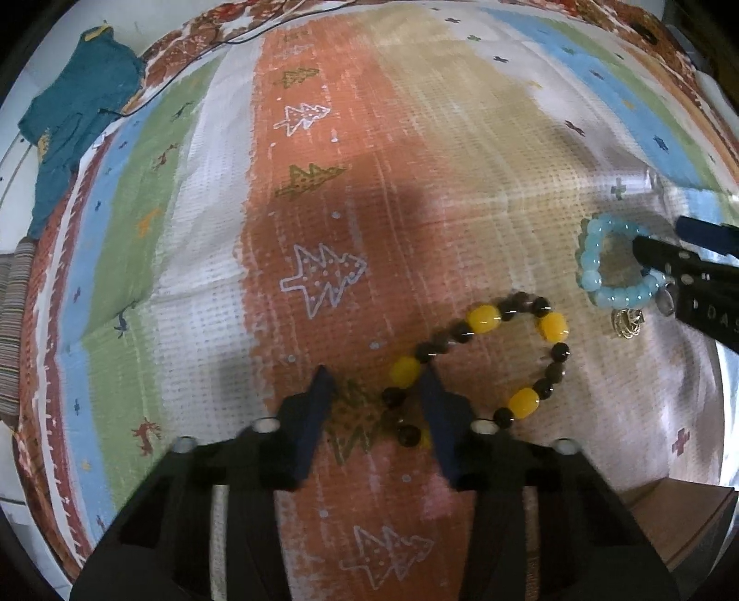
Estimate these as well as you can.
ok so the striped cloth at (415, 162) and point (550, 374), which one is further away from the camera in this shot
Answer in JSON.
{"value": "striped cloth at (415, 162)"}

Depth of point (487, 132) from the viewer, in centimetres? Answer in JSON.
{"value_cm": 14.4}

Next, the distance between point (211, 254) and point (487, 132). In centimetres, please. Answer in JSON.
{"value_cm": 18.1}

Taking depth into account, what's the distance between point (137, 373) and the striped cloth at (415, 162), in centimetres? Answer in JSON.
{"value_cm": 21.0}

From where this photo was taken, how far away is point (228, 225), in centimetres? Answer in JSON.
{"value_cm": 14.6}

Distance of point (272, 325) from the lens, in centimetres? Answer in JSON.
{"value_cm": 12.7}

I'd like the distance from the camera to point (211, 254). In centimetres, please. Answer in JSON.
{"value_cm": 14.0}

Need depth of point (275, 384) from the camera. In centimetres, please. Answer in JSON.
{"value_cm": 11.9}

